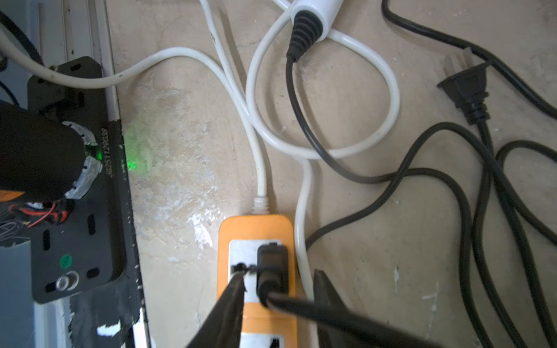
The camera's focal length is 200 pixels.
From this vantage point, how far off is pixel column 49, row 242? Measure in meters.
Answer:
0.158 m
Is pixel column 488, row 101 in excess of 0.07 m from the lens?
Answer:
yep
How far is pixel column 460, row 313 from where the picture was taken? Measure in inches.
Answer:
5.2 in
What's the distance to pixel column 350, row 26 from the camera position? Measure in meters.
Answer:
0.179 m
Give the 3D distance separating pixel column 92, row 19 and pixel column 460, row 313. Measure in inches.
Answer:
16.3 in
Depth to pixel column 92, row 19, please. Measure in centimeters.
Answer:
21.2 cm
